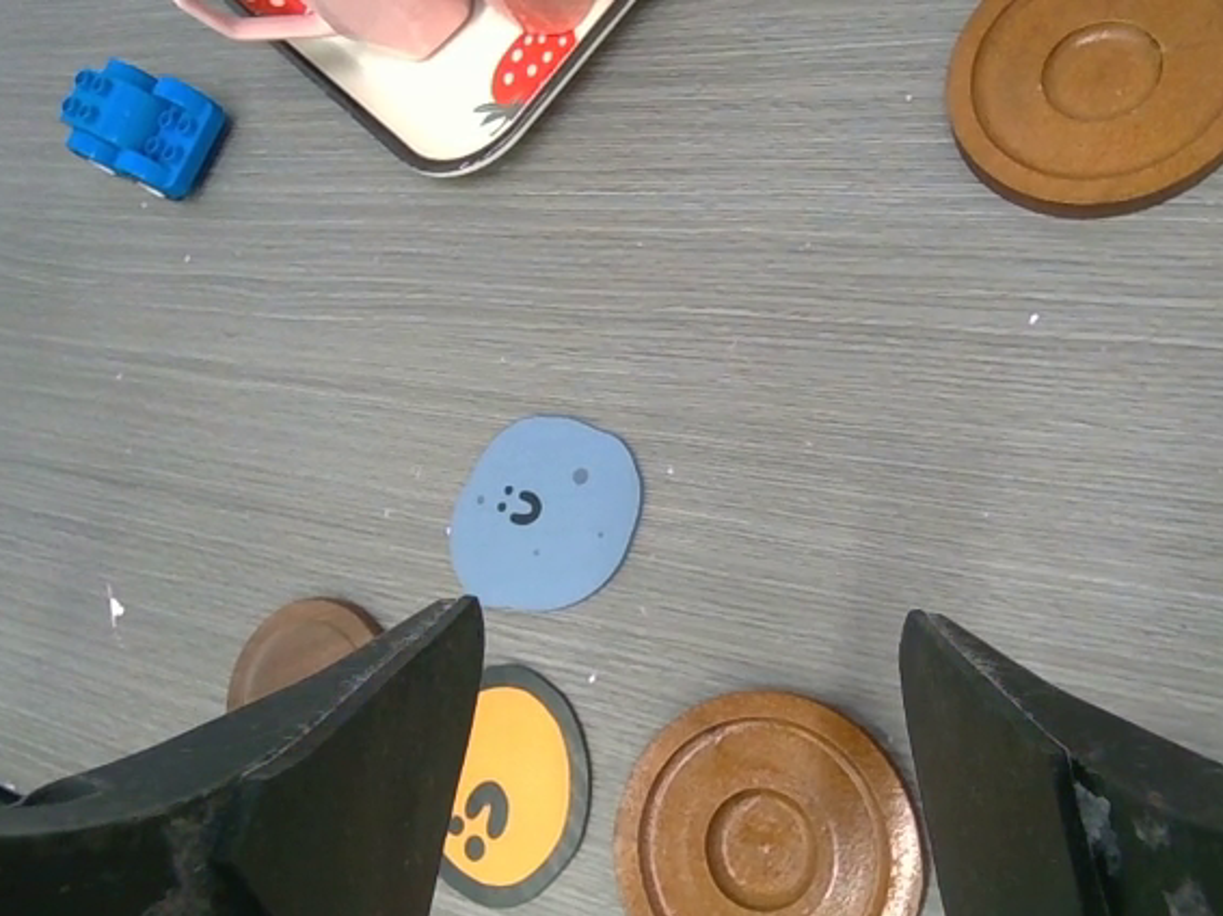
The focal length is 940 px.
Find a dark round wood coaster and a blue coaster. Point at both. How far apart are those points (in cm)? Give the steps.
Dark round wood coaster: pixel (316, 627), depth ≈ 40.8 cm
Blue coaster: pixel (545, 508), depth ≈ 38.4 cm
Gap in the image plane ≈ 11.7 cm
Depth gap = 40.8 − 38.4 = 2.4 cm
Total distance = √(gap in the image plane² + depth gap²) = √(11.7² + 2.4²) = 11.9 cm
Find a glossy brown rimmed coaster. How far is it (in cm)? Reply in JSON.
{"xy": [1105, 91], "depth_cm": 33.5}
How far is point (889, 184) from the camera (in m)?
0.36
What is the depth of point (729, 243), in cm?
38.1
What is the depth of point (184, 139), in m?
0.49
